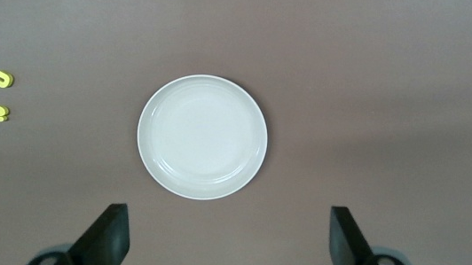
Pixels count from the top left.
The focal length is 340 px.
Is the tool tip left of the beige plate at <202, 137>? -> nope
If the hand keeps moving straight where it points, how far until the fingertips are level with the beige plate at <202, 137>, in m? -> approximately 0.37 m
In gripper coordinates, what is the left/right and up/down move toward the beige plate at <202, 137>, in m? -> left by 0.07 m, then down by 0.06 m
